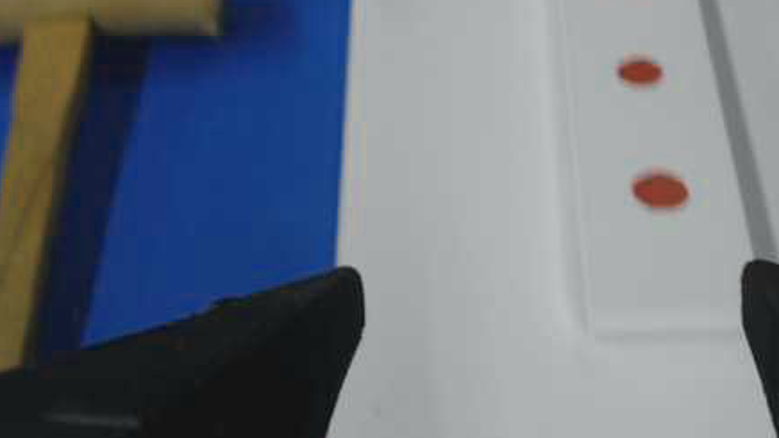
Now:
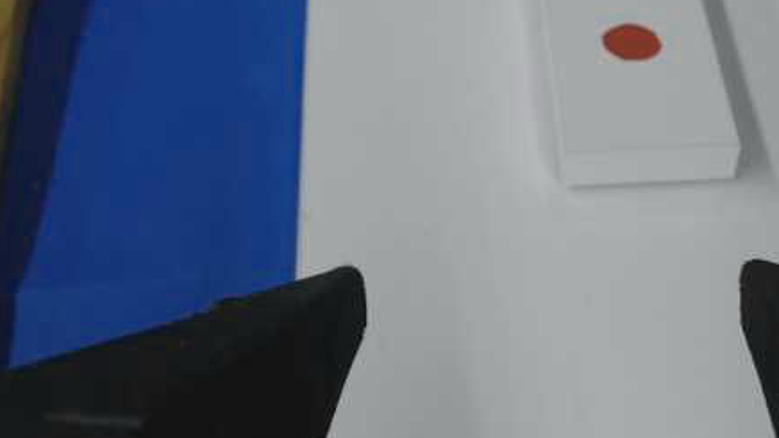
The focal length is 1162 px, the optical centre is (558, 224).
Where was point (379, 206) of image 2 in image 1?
[409, 349]
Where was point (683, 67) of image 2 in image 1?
[709, 215]
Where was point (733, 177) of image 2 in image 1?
hidden
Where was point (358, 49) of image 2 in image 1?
[391, 180]
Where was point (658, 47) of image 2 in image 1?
[685, 195]
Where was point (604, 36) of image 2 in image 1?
[633, 183]
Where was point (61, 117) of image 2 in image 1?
[102, 243]
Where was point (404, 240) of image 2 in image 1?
[432, 386]
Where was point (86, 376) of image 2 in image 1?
on the gripper
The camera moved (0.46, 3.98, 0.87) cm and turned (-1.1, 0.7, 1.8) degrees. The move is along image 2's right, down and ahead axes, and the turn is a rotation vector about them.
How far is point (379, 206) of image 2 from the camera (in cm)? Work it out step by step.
In image 1: (409, 349)
Lens distortion: small
Without the rotation = (409, 349) rotated by (1.1, -0.7, -1.8) degrees = (399, 332)
Parallax in y = 332 - 206 = 126 px
Pixels from centre = 332 - 224 = 108 px
Depth = (focal length × move down - pixels from centre × move ahead) / parallax = (1162 × 3.98 - 108 × 0.87) / 126 = (4624.76 - 93.96) / 126 = 4530.8 / 126 = 36.0 cm
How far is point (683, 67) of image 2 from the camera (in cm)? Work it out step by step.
In image 1: (709, 215)
Lens distortion: small
Without the rotation = (709, 215) rotated by (1.1, -0.7, -1.8) degrees = (694, 188)
Parallax in y = 188 - 67 = 121 px
Pixels from centre = 188 - 224 = -36 px
Depth = (focal length × move down - pixels from centre × move ahead) / parallax = (1162 × 3.98 - (-36) × 0.87) / 121 = (4624.76 - (-31.32)) / 121 = 4656.08 / 121 = 38.5 cm
